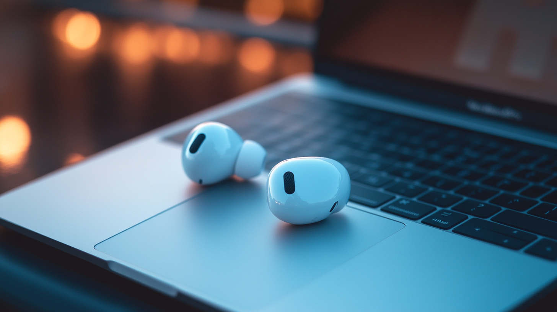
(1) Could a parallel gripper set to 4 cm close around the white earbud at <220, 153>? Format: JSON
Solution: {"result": true}
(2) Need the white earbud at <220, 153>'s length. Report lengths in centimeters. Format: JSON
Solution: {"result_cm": 3}
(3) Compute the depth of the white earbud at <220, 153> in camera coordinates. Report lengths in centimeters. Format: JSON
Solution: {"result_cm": 26}
